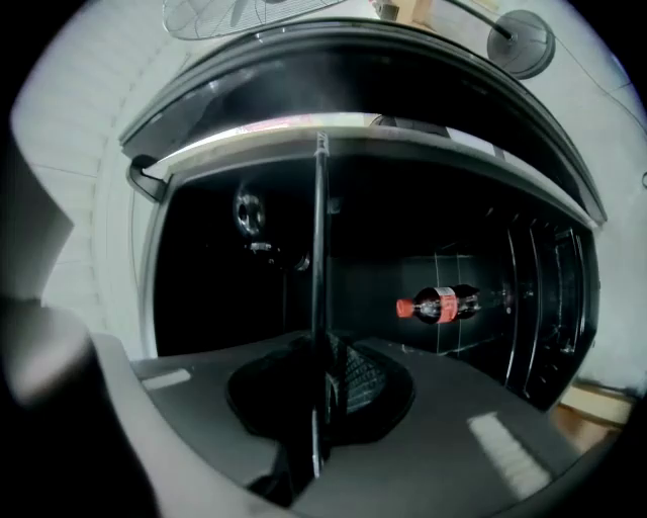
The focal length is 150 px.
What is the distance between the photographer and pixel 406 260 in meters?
0.38

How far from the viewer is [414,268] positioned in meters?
0.37

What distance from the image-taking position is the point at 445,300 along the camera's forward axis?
0.19m

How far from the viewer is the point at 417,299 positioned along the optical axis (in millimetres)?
214

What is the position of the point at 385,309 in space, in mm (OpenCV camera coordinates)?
(155, 139, 369)

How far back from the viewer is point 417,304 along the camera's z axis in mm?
209

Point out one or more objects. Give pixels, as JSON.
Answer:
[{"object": "shelf", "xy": [319, 223]}]

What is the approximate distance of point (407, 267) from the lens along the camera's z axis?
0.37 m

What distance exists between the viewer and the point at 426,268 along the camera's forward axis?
36.5 centimetres

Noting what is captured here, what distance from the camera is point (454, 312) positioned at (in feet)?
0.61
